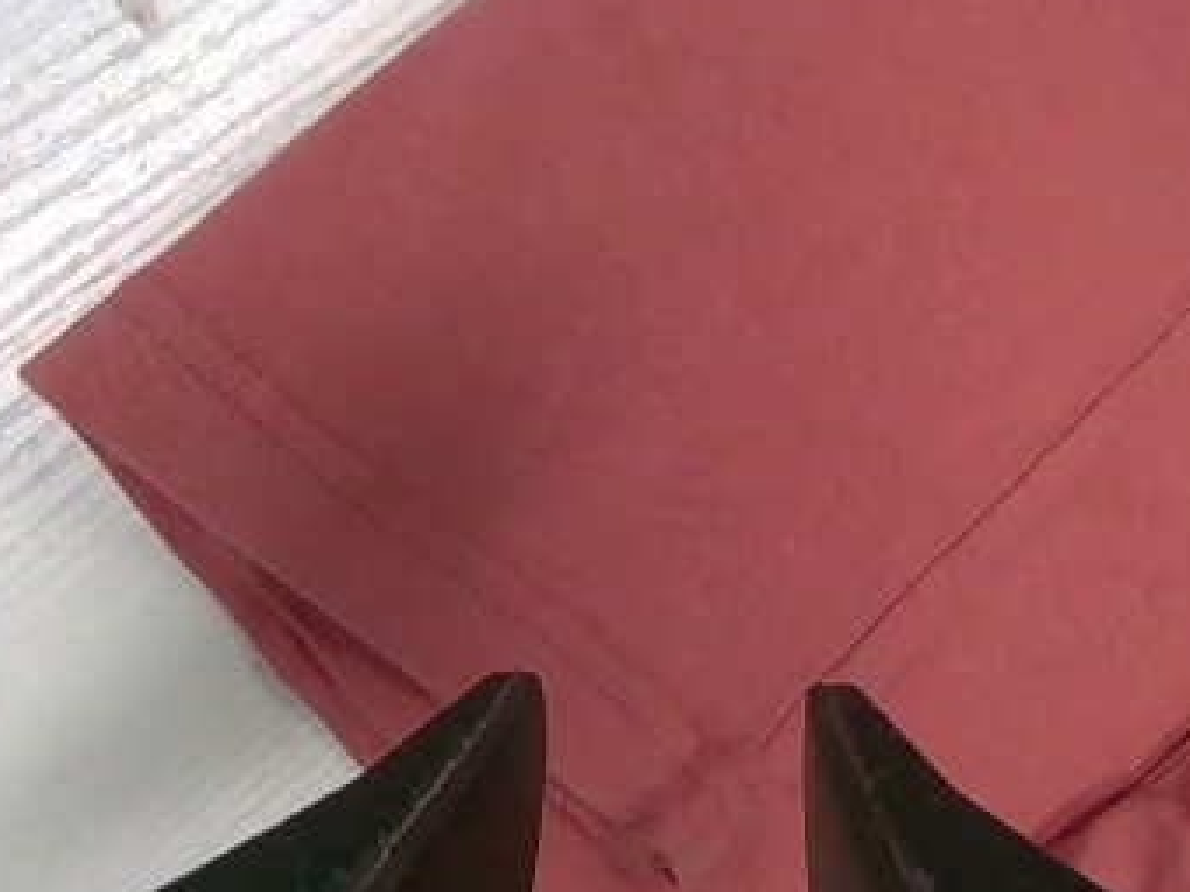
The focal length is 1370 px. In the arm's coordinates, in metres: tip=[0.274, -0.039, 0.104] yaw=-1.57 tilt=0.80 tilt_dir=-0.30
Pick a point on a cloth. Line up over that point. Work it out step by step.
Cloth: at (1139, 236)
Where the gripper would land: (545, 590)
Offset right in the image ≈ 0.110 m
Offset up in the image ≈ 0.062 m
Image right, in the arm's axes = (cos(yaw), sin(yaw)) = (cos(-1.57), sin(-1.57)) = (0.001, -1.000)
Image up, in the arm's axes = (-sin(yaw), cos(yaw)) = (1.000, 0.001)
Move = offset right · image right + offset up · image up = 0.110 · (0.001, -1.000) + 0.062 · (1.000, 0.001) = (0.062, -0.110) m
Goal = tip + move = (0.274, -0.039) + (0.062, -0.110) = (0.336, -0.149) m
Distance to move = √(0.062² + (-0.110)²) = 0.126 m
Lined up already (within 0.02 m)? 0.126 ≥ 0.02, so no
